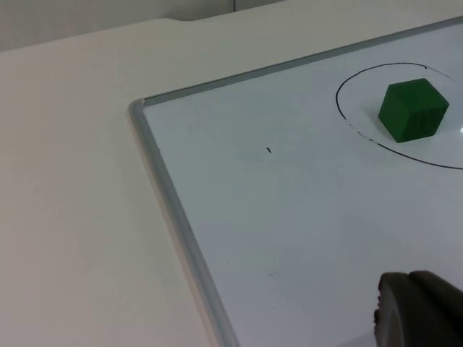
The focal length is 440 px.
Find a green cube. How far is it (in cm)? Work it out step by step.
Position in the image: (414, 108)
Endpoints: (407, 81), (419, 138)
Apparent size = sqrt((419 - 407)^2 + (138 - 81)^2) = 58 px
Physical size: about 6.9 cm
Distance = focal length * physical size / apparent size = 440 * 6.9 / 58 = 52.3 cm
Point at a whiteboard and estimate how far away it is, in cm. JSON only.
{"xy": [296, 200], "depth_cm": 47.5}
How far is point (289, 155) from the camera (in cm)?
52.0
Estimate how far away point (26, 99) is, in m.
0.595
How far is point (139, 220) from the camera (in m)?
0.462
